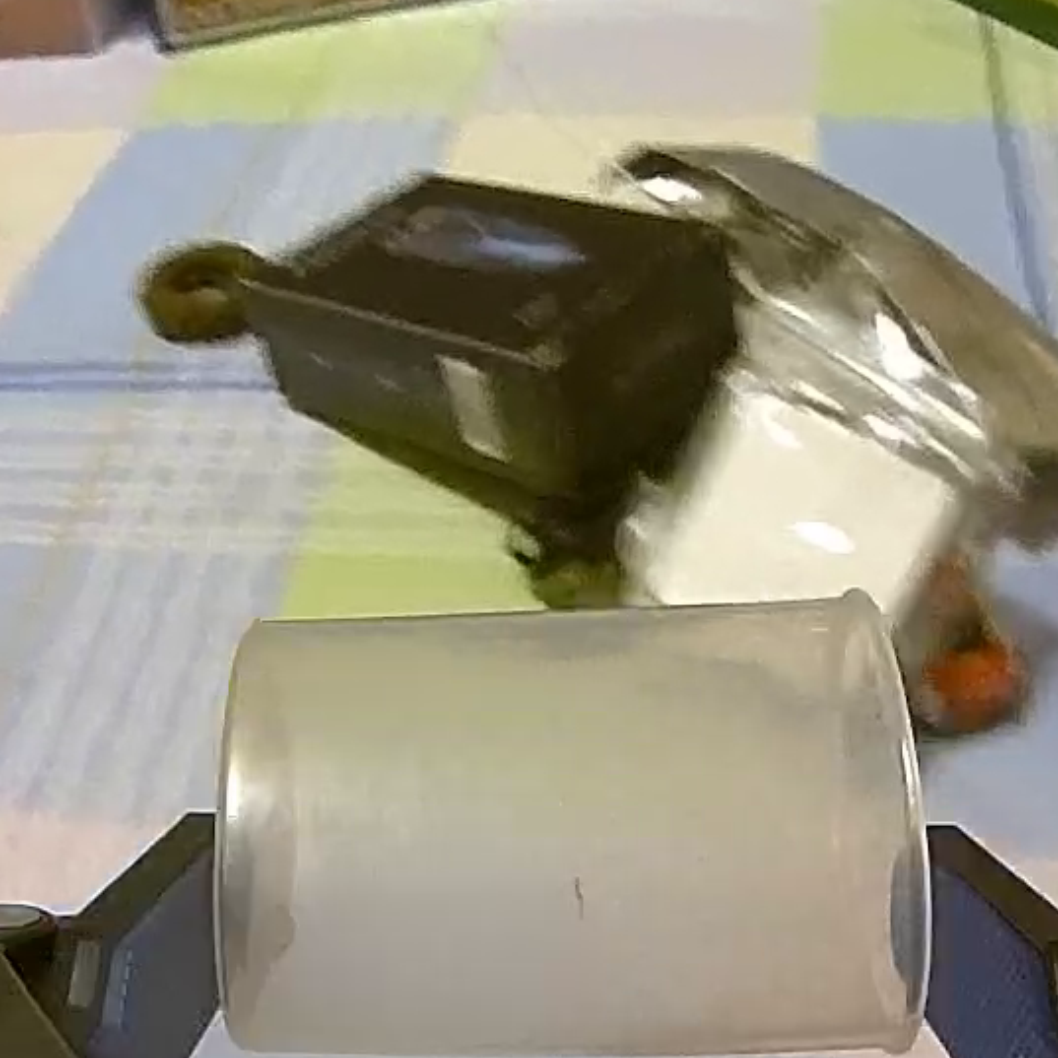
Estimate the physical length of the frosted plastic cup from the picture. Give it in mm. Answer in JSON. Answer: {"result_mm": 63}
